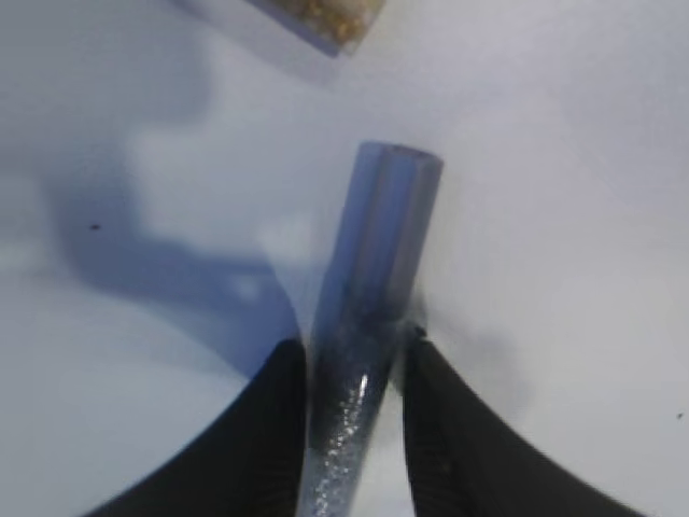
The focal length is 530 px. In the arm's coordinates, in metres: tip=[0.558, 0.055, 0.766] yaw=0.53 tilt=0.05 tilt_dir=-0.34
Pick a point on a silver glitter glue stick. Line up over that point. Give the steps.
Silver glitter glue stick: pixel (371, 312)
Going straight down, the gripper lands at: (354, 379)
Gap right in the image ~ 0.002 m
Gap up in the image ~ 0.023 m
Image right, in the arm's axes = (cos(yaw), sin(yaw)) = (cos(0.53), sin(0.53)) = (0.863, 0.506)
Image up, in the arm's axes = (-sin(yaw), cos(yaw)) = (-0.506, 0.863)
Move = gap right * image right + gap up * image up = 0.002 * (0.863, 0.506) + 0.023 * (-0.506, 0.863) = (-0.010, 0.021) m
Target = tip + move = (0.558, 0.055) + (-0.010, 0.021) = (0.548, 0.076) m
Distance to move = sqrt((-0.010)**2 + 0.021**2) = 0.023 m
Already lined up (within 0.02 m)? 0.023 >= 0.02, so no
